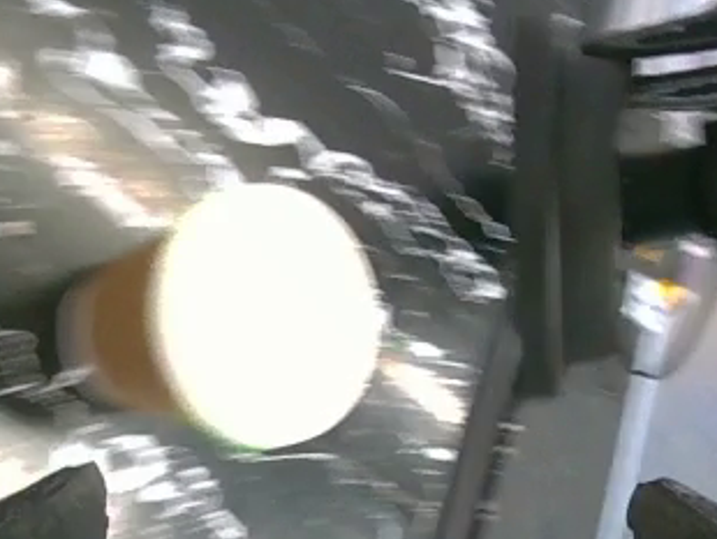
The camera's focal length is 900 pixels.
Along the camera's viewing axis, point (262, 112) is 436 mm out.
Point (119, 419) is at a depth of 362 mm.
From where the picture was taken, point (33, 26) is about 364 mm away.
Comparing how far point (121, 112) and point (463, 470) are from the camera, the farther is point (463, 470).
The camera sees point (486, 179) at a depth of 544 mm.
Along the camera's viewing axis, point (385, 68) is 497 mm out.
